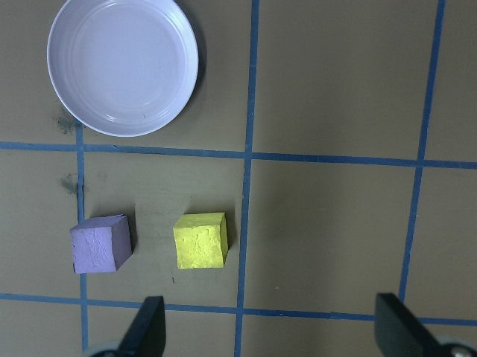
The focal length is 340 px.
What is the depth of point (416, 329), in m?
0.12
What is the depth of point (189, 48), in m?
0.45
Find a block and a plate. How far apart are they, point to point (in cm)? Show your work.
Block: pixel (199, 233), depth: about 44.3 cm
Plate: pixel (123, 57), depth: about 46.4 cm
Gap in the image plane: about 25.7 cm
Depth gap = 46.4 - 44.3 = 2.1 cm
Straight-line distance = sqrt(gap in the image plane^2 + depth gap^2) = sqrt(25.7^2 + 2.1^2) = 25.8 cm
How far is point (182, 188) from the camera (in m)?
0.49
